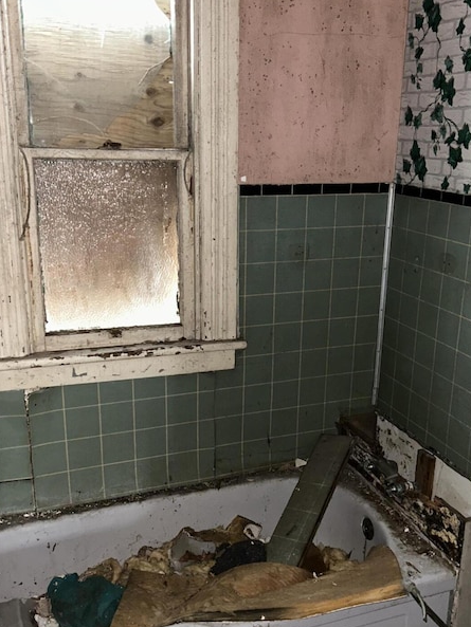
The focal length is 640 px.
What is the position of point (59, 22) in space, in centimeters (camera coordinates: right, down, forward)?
(-65, -108, 247)

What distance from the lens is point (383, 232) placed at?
9.94 feet

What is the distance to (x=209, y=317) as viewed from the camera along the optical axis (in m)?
2.82

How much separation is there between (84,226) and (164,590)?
1.51m

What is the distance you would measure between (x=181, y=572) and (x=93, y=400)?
836 mm

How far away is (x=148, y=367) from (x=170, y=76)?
120 cm

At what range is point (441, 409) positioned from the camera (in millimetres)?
2708

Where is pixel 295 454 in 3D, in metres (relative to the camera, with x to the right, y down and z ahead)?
(0.30, 0.71, 3.18)

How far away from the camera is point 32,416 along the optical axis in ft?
8.86

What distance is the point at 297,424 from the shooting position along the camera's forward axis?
3147mm

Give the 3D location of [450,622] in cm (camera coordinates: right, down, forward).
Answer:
(82, 118, 236)

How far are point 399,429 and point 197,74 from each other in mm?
1778

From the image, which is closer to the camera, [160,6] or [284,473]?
[160,6]

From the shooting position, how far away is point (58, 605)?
101 inches

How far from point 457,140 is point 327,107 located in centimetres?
61

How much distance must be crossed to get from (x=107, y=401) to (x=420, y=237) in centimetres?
154

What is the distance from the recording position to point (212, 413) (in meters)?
2.98

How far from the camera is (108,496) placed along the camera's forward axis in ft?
9.52

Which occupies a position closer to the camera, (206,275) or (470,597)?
(470,597)

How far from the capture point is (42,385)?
2.64m
